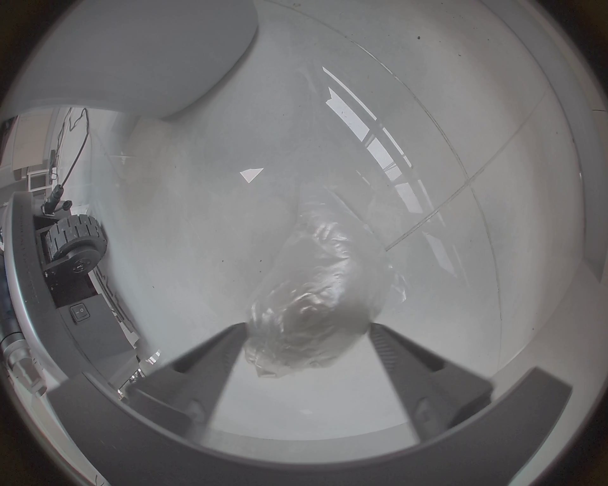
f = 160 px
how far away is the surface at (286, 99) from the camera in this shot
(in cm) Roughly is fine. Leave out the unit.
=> 11
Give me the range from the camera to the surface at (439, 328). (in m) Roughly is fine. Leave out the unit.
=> 0.15
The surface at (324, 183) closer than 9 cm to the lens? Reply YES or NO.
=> NO
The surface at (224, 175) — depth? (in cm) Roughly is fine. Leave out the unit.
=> 14
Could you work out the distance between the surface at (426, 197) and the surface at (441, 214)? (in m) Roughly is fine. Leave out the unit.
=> 0.02
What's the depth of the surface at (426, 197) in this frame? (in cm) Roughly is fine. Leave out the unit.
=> 12
